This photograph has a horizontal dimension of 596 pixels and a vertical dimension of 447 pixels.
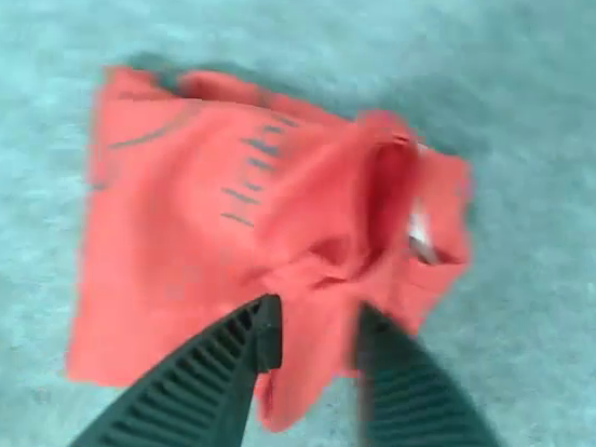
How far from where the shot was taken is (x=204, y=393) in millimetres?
92

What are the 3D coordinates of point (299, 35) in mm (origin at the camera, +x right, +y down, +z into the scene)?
(1, -81, 213)

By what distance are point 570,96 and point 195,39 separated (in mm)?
167

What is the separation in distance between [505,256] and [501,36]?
100 millimetres

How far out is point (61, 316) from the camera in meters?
0.25

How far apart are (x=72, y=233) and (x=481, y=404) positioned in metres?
0.22

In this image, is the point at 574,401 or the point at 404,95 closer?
the point at 404,95

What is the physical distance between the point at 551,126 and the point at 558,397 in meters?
0.14

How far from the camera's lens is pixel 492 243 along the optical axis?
231 millimetres

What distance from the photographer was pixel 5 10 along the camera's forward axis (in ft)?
0.70

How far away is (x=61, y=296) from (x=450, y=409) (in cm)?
21.1

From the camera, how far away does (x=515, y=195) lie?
225 millimetres

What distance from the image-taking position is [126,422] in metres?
0.08

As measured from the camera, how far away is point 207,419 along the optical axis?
0.283ft

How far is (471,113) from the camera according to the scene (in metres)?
0.22

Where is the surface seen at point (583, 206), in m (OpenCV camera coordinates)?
(0.134, -0.008, 0.225)

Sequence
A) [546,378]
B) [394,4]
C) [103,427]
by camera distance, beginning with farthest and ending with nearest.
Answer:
[546,378] → [394,4] → [103,427]

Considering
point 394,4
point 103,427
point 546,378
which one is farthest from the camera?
point 546,378

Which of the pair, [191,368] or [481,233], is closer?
[191,368]

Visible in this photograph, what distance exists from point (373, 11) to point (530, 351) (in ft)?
0.60

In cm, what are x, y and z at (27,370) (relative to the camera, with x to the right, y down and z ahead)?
(-13.8, 7.5, 25.3)

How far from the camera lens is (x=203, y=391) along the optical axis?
0.09 metres
